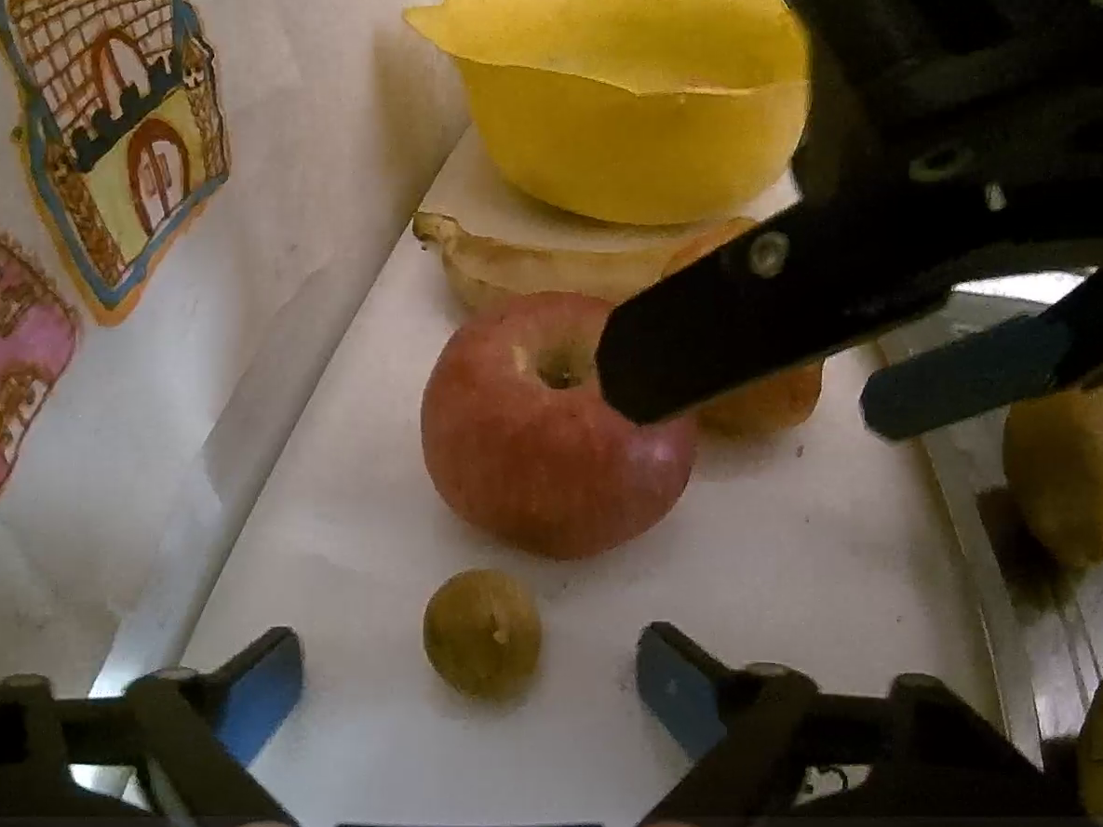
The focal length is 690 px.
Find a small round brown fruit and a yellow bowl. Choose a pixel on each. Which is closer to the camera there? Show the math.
Small round brown fruit: pixel (480, 626), depth ≈ 14.7 cm
Yellow bowl: pixel (651, 98), depth ≈ 22.6 cm
Comparison: 14.7 < 22.6
Answer: small round brown fruit
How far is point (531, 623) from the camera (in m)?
0.152
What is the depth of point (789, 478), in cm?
19.9
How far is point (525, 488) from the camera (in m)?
0.156
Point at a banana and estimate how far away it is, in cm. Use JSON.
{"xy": [486, 270], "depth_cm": 24.8}
